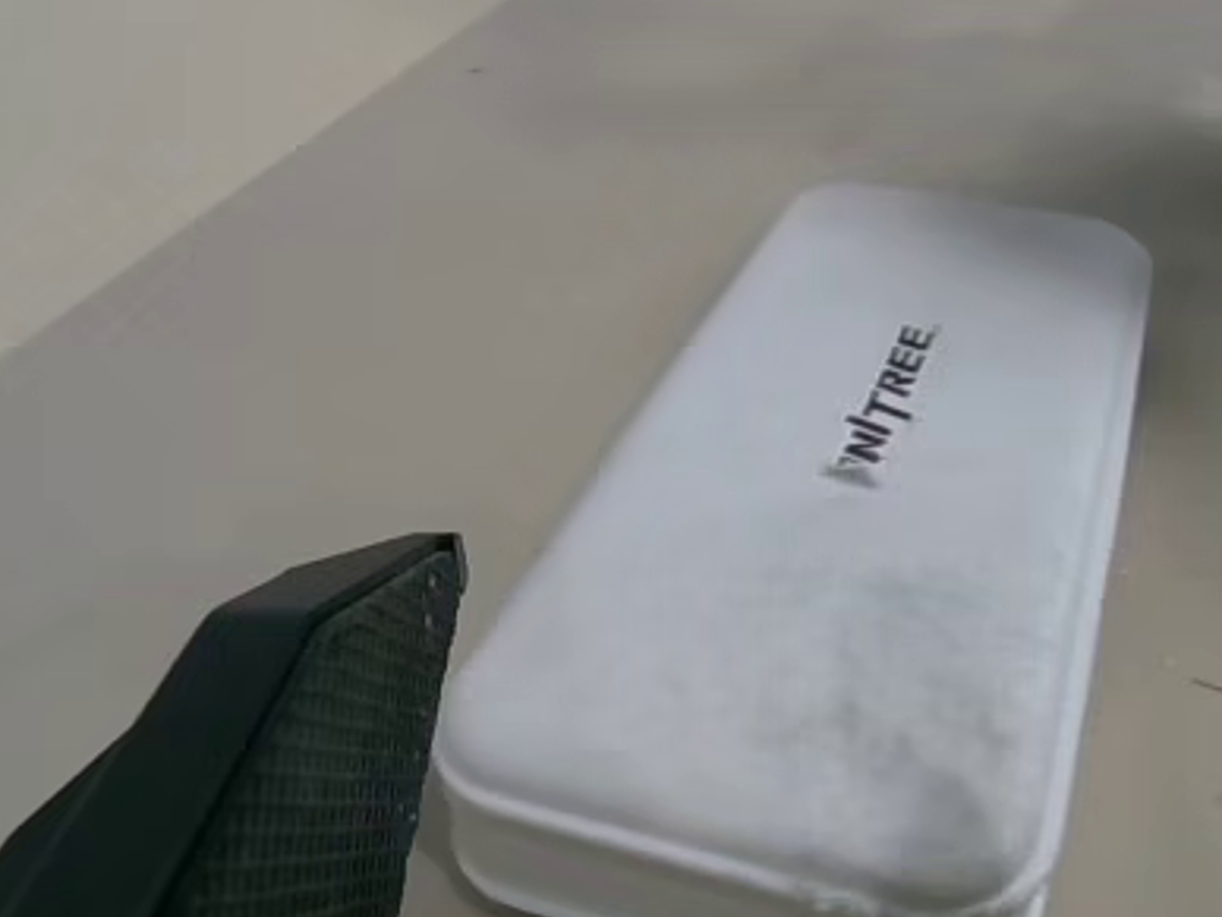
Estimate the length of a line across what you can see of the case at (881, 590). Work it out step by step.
True span ≈ 8.3 cm
Edge pixels: (572, 510), (1096, 647)
Apparent span = √((1096 − 572)² + (647 − 510)²) = 542 px
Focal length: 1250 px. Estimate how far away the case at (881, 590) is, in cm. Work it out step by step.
Distance from the camera = focal length × true span / apparent span = 1250 × 8.3 / 542 = 19.1 cm
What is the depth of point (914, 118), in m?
0.386
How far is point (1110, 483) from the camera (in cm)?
21.1
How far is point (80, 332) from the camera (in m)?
0.294
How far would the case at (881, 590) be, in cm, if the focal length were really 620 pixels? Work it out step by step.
Distance from the camera = focal length × true span / apparent span = 620 × 8.3 / 542 = 9.5 cm
